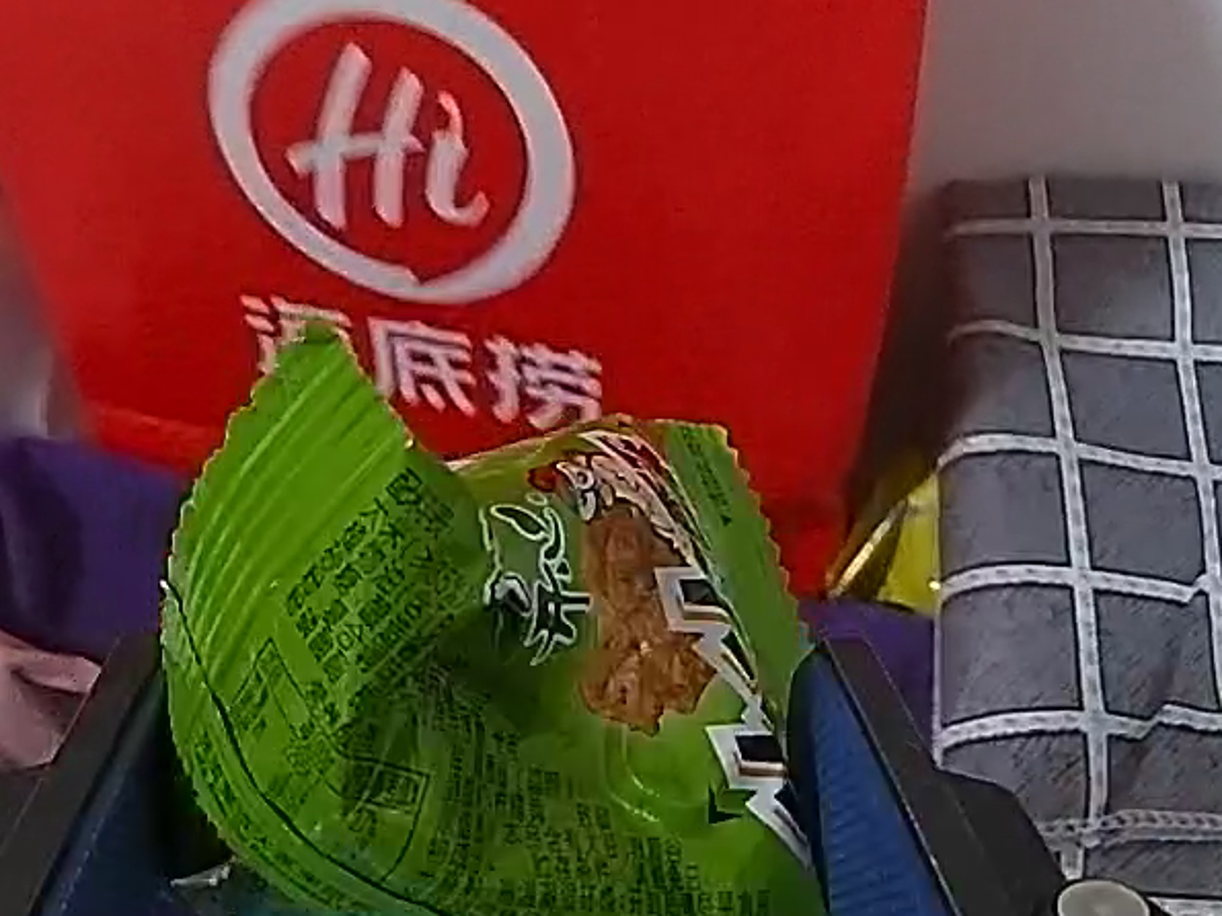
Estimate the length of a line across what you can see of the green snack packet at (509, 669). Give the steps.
True span ≈ 5.4 cm
Edges: (161, 613), (789, 714)
Apparent span = √((789 - 161)² + (714 - 613)²) = 636 px
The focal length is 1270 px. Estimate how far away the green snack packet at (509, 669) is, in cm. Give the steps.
Depth = focal length × true span / apparent span = 1270 × 5.4 / 636 = 10.8 cm
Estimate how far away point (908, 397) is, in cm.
35.9
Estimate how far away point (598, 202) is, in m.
0.270
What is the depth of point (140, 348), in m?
0.346
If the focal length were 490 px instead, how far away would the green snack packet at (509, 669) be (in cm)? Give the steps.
Depth = focal length × true span / apparent span = 490 × 5.4 / 636 = 4.2 cm
